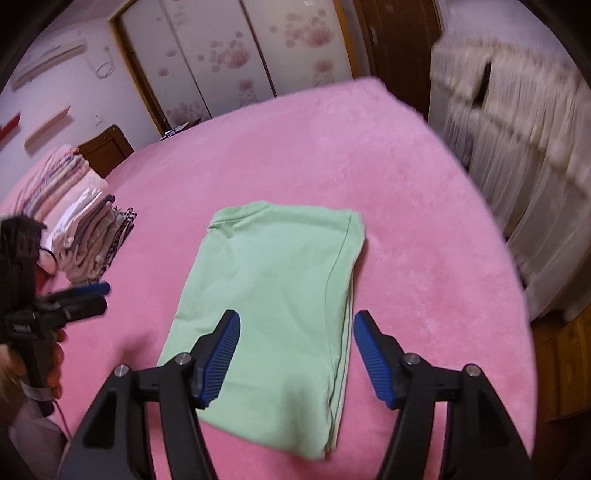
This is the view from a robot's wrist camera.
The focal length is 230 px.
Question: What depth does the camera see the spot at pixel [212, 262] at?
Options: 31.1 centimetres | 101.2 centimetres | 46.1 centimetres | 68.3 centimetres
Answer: 31.1 centimetres

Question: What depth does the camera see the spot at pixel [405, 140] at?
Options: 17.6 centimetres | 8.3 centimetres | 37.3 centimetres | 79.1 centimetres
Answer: 37.3 centimetres

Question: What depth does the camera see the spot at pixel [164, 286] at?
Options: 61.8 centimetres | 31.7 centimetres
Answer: 31.7 centimetres

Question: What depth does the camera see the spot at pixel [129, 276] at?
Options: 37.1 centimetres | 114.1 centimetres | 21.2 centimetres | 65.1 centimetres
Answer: 37.1 centimetres

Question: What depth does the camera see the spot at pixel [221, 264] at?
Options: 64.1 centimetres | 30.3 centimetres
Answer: 30.3 centimetres

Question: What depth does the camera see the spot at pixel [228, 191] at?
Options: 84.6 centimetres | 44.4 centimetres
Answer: 44.4 centimetres

